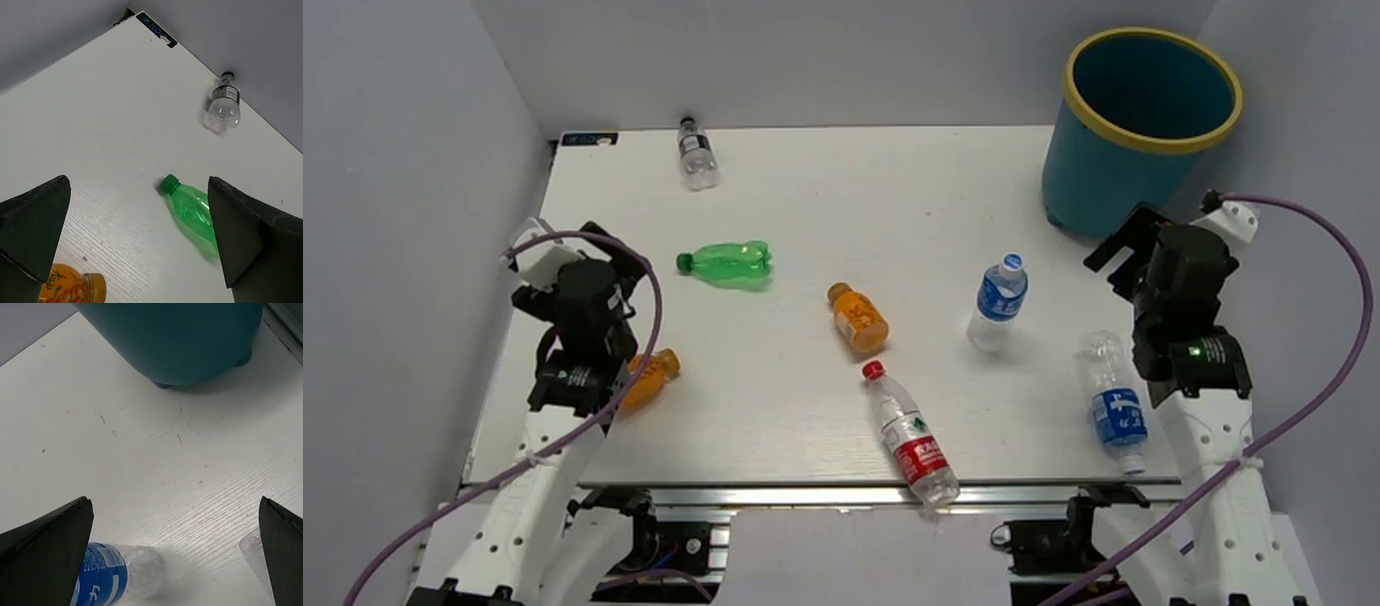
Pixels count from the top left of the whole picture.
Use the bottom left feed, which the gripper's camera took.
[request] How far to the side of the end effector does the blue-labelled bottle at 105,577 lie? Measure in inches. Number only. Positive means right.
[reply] -2.6
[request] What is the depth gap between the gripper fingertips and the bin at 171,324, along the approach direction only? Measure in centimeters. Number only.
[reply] 21.5
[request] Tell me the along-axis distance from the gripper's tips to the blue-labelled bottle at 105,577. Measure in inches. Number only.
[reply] 0.6
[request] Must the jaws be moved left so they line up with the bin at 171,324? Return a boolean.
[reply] True
